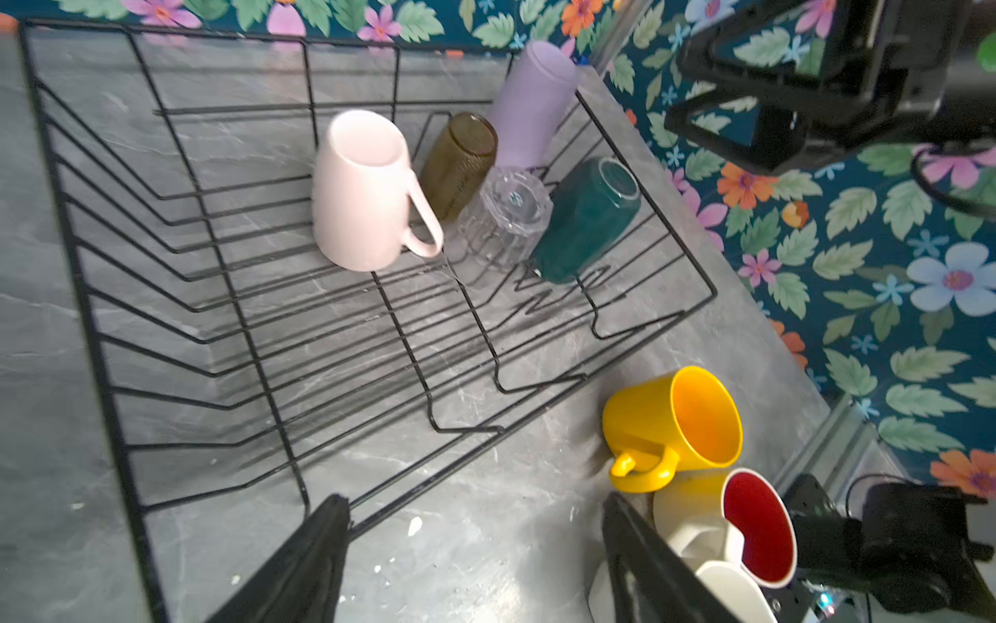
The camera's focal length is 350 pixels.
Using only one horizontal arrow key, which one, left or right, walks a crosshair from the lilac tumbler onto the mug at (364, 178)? left
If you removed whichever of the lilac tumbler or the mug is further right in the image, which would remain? the mug
